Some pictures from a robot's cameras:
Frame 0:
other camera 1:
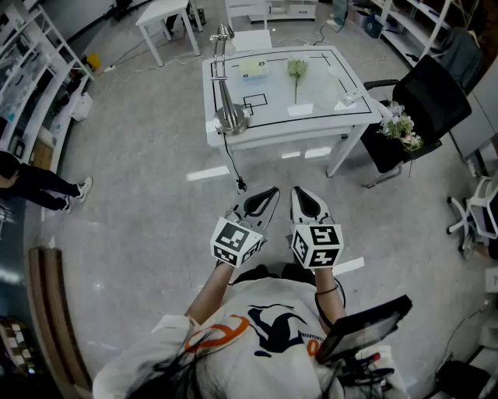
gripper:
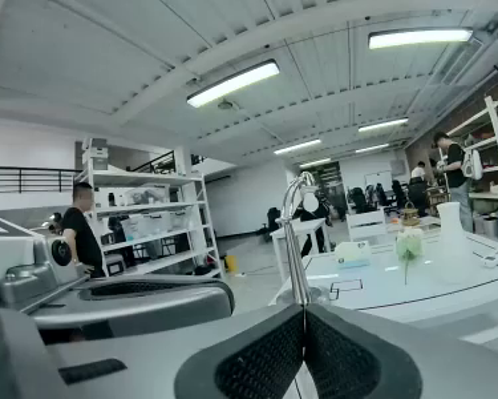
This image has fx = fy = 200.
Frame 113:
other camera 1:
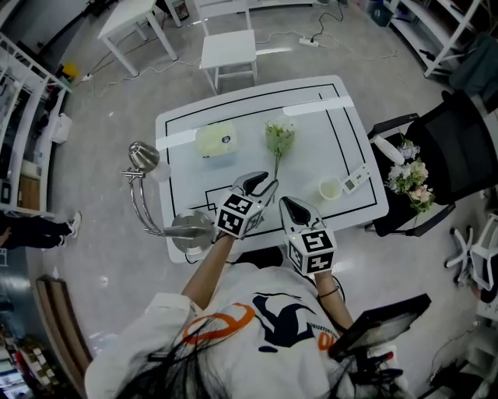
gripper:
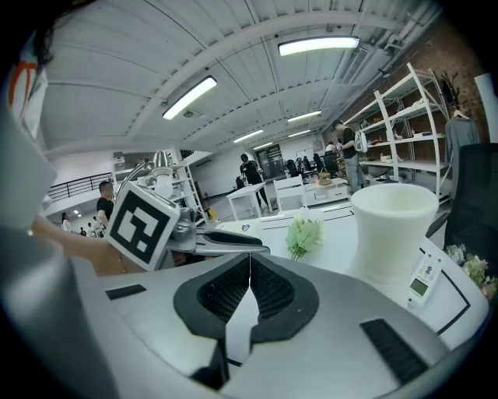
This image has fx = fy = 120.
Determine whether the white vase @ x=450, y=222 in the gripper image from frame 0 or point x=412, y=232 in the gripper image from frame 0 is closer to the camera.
the white vase @ x=450, y=222 in the gripper image from frame 0
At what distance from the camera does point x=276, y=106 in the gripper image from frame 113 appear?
Roughly 3.10 m from the viewpoint.
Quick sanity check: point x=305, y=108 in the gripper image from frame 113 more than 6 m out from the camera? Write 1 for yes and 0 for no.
0
